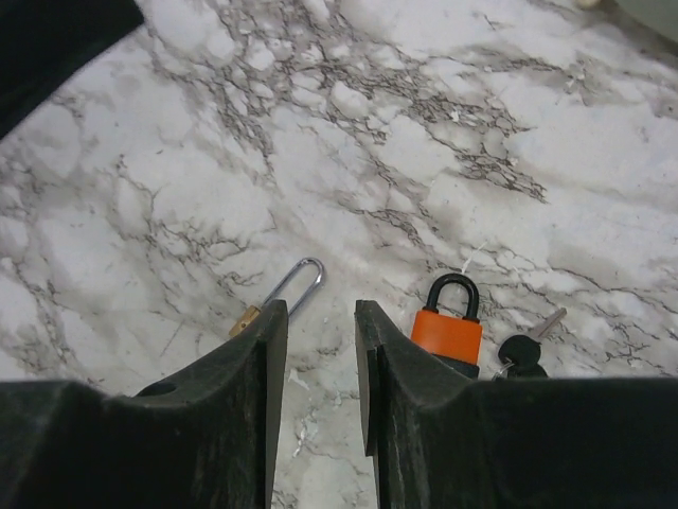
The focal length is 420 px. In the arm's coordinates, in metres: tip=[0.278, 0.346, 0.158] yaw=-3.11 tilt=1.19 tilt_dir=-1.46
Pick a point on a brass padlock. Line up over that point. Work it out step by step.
Brass padlock: pixel (300, 264)
Spot straight below the gripper: (365, 344)
Offset right in the picture ≈ -0.046 m
Offset up in the picture ≈ 0.057 m
Picture right, in the arm's axes = (cos(yaw), sin(yaw)) = (cos(-3.11), sin(-3.11)) = (-1.000, -0.032)
Picture up, in the arm's axes = (-sin(yaw), cos(yaw)) = (0.032, -1.000)
Move = offset right × picture right + offset up × picture up = -0.046 × (-1.000, -0.032) + 0.057 × (0.032, -1.000) = (0.048, -0.056) m
Target = tip + move = (0.278, 0.346) + (0.048, -0.056) = (0.326, 0.290) m
Length of the move = √(0.048² + (-0.056)²) = 0.074 m
Lined up already (within 0.02 m)? 0.074 ≥ 0.02, so no
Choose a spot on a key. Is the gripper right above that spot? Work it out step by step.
Key: pixel (521, 350)
Spot straight below the gripper: (365, 344)
Offset right in the picture ≈ 0.097 m
Offset up in the picture ≈ -0.007 m
Picture right, in the arm's axes = (cos(yaw), sin(yaw)) = (cos(-3.11), sin(-3.11)) = (-1.000, -0.032)
Picture up, in the arm's axes = (-sin(yaw), cos(yaw)) = (0.032, -1.000)
Move = offset right × picture right + offset up × picture up = 0.097 × (-1.000, -0.032) + (-0.007) × (0.032, -1.000) = (-0.097, 0.004) m
Target = tip + move = (0.278, 0.346) + (-0.097, 0.004) = (0.181, 0.350) m
Length of the move = √((-0.097)² + 0.004²) = 0.097 m
Lined up (within 0.02 m)? 0.097 ≥ 0.02, so no
